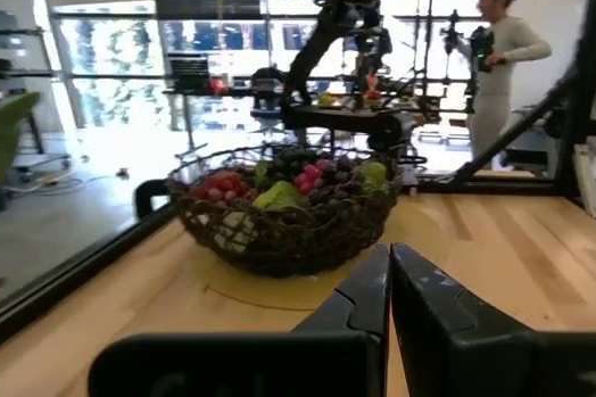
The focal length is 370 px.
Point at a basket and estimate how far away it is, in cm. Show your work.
Position in the image: (296, 241)
Endpoints: (174, 206), (386, 216)
Size in pixels = √((386 - 174)² + (216 - 206)²) = 212 px
Real size ≈ 24.9 cm
Depth = focal length × real size / size in pixels = 370 × 24.9 / 212 = 43.5 cm
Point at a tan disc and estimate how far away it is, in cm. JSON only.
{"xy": [298, 292], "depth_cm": 41.9}
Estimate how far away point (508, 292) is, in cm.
42.5
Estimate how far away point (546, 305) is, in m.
0.402
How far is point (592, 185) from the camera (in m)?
0.662
